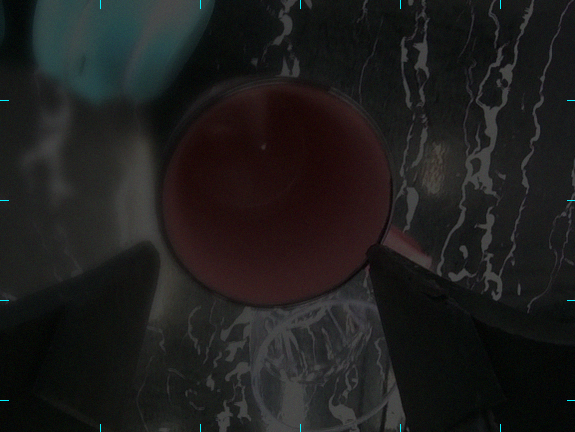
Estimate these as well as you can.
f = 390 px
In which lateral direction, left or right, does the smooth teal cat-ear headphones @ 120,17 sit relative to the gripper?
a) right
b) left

b)

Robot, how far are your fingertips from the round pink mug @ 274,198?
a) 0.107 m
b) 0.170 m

a)

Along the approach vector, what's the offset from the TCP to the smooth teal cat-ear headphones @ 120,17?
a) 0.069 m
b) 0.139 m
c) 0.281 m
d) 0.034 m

a)

